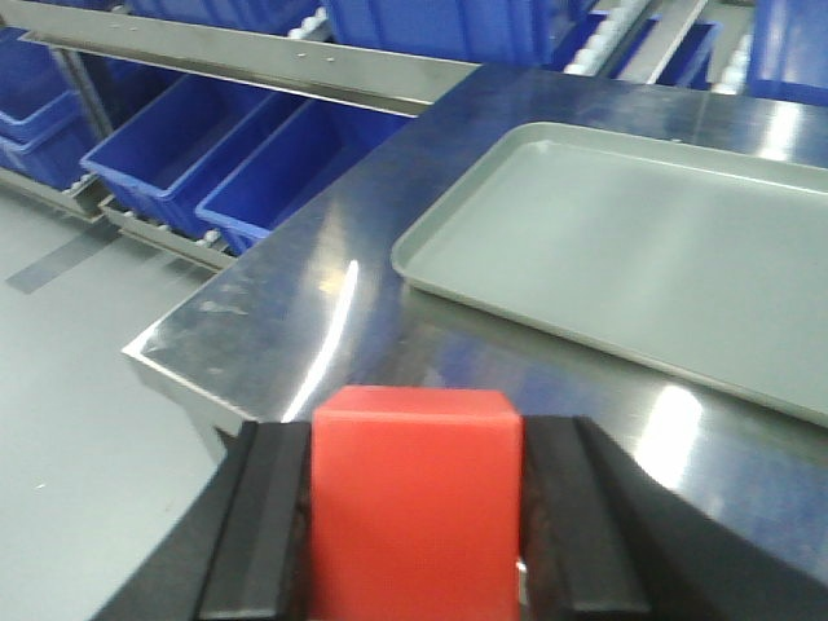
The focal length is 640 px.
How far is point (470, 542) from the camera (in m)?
0.099
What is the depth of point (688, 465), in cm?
32.3
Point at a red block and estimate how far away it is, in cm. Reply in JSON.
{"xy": [415, 466], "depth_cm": 9.6}
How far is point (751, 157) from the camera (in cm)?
48.2
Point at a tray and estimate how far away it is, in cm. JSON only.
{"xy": [674, 258], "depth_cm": 43.3}
